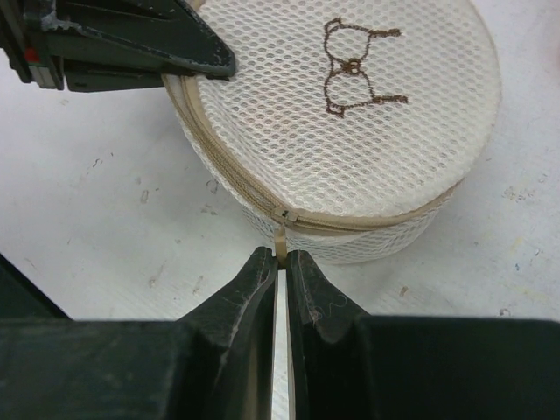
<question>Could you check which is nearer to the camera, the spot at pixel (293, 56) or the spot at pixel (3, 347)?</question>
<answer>Of the spot at pixel (3, 347) and the spot at pixel (293, 56), the one nearer the lens is the spot at pixel (3, 347).</answer>
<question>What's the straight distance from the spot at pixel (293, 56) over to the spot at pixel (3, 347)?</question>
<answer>The vector from the spot at pixel (293, 56) to the spot at pixel (3, 347) has a length of 175 mm.</answer>
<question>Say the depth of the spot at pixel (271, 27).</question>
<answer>The spot at pixel (271, 27) has a depth from the camera of 188 mm.</answer>
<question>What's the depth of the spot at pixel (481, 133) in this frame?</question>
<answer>The spot at pixel (481, 133) lies at roughly 166 mm from the camera.</answer>
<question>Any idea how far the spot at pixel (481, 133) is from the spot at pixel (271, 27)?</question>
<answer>distance from the spot at pixel (481, 133) to the spot at pixel (271, 27) is roughly 112 mm</answer>
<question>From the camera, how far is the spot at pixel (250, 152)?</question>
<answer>The spot at pixel (250, 152) lies at roughly 165 mm from the camera.</answer>
